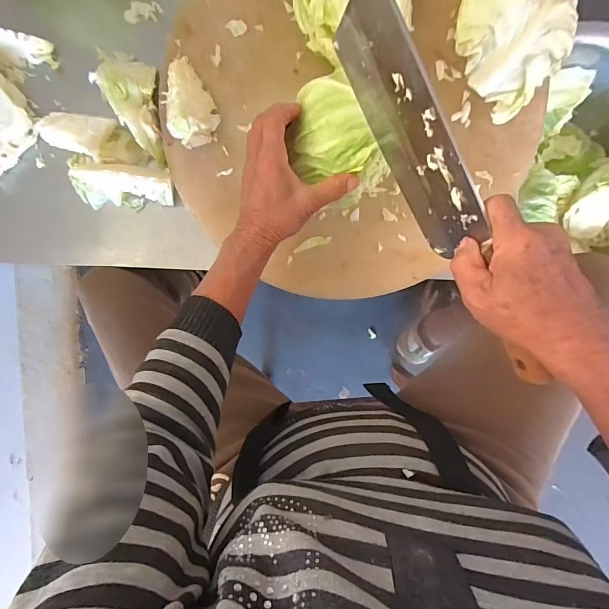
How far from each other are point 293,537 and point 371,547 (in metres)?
0.04

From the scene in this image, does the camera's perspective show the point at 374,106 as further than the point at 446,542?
Yes

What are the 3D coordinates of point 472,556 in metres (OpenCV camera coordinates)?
(0.093, 0.144, 0.217)

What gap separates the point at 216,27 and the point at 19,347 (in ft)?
2.10

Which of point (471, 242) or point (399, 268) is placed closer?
point (471, 242)

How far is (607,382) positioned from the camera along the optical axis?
0.834 feet

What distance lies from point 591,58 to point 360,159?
2.505 feet

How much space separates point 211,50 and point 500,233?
38.3cm

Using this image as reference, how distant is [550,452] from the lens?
0.45m

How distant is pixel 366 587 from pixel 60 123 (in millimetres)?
538

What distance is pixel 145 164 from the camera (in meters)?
0.49

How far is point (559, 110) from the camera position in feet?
2.87

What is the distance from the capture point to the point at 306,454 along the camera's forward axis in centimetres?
33.8

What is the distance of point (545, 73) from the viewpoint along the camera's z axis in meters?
0.45

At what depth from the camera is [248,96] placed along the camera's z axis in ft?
1.53

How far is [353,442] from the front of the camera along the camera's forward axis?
337mm

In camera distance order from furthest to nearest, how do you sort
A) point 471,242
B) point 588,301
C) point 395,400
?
point 395,400, point 471,242, point 588,301

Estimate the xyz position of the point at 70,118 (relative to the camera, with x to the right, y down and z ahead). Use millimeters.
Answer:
(-273, -214, 442)

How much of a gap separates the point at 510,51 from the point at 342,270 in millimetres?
264

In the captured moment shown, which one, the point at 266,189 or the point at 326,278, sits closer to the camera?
the point at 266,189

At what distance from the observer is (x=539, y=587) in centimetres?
20.4

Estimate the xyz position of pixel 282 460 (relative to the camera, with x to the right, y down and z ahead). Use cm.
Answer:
(-2.2, 14.4, 34.3)

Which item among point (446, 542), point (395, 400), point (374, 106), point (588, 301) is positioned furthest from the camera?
point (395, 400)
